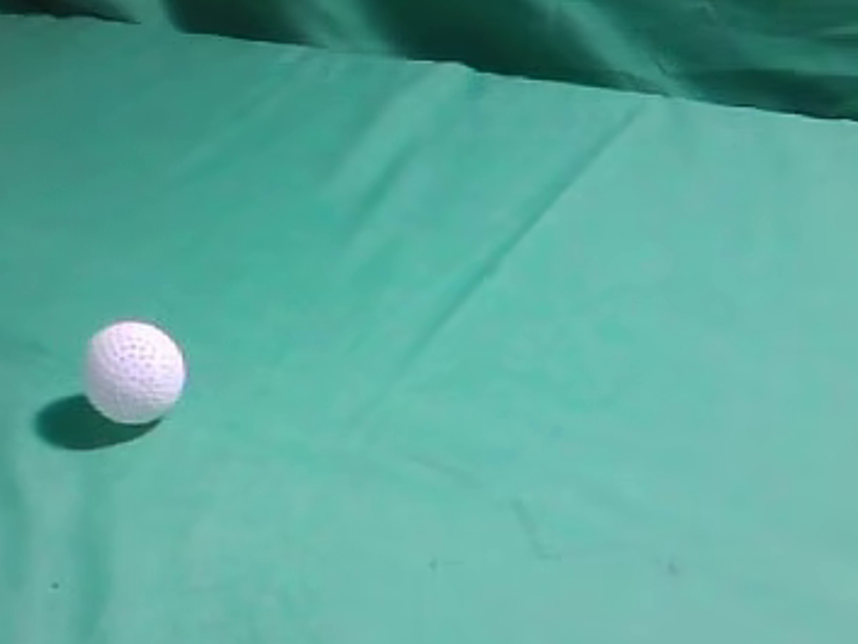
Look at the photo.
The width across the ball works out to 0.038 m.
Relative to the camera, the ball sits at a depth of 0.460 m.
